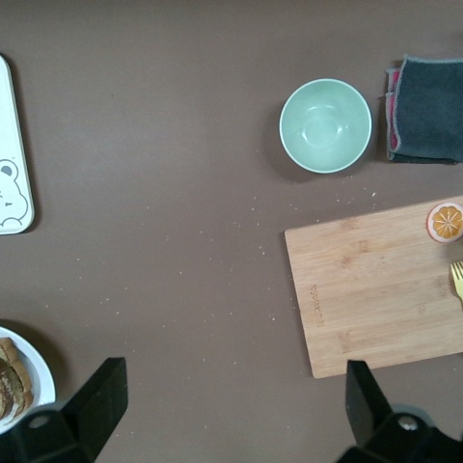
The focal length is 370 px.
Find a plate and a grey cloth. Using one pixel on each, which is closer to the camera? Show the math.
Plate: at (38, 386), depth ~ 59.2 cm
Grey cloth: at (428, 115), depth ~ 51.7 cm
Depths: 51.7 < 59.2
Closer to the camera: grey cloth
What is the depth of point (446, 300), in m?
0.561
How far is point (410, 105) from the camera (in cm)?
51.5
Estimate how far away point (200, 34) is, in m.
0.530
